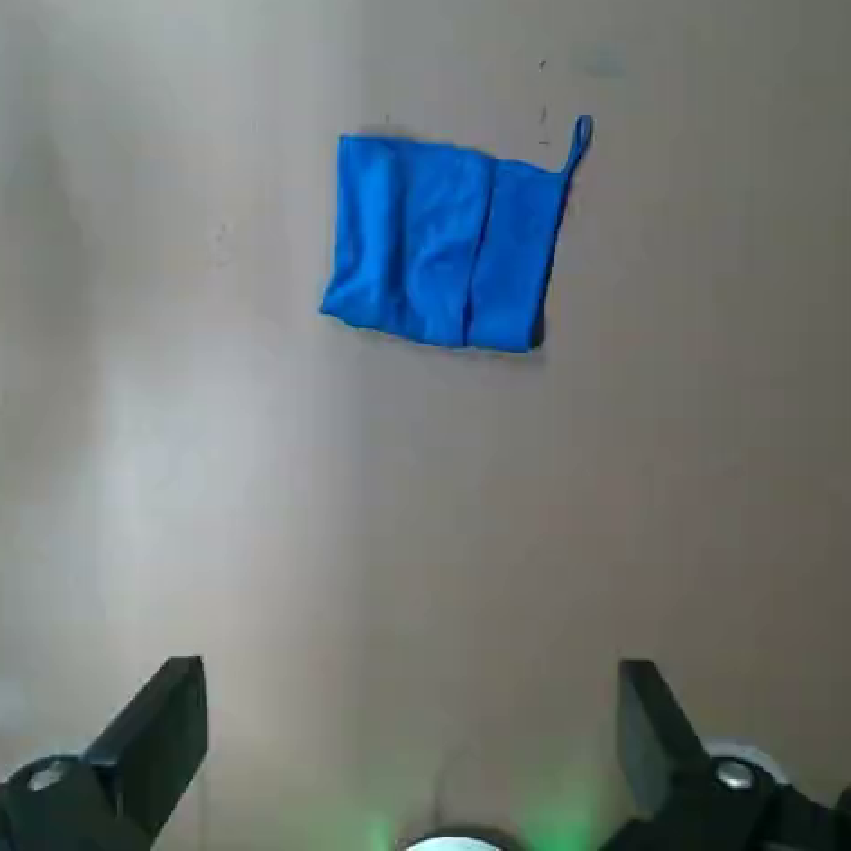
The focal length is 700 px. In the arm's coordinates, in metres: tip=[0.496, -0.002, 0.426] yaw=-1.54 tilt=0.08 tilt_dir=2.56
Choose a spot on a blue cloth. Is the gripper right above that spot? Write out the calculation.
Blue cloth: pixel (446, 229)
Spot straight below the gripper: (471, 392)
Offset right in the image ≈ -0.018 m
Offset up in the image ≈ 0.129 m
Image right, in the arm's axes = (cos(yaw), sin(yaw)) = (cos(-1.54), sin(-1.54)) = (0.031, -1.000)
Image up, in the arm's axes = (-sin(yaw), cos(yaw)) = (1.000, 0.031)
Move = offset right × image right + offset up × image up = -0.018 × (0.031, -1.000) + 0.129 × (1.000, 0.031) = (0.128, 0.022) m
New position = tip + move = (0.496, -0.002) + (0.128, 0.022) = (0.624, 0.020) m
Length of the move = √(0.128² + 0.022²) = 0.130 m
Lined up (within 0.02 m)? 0.130 ≥ 0.02, so no
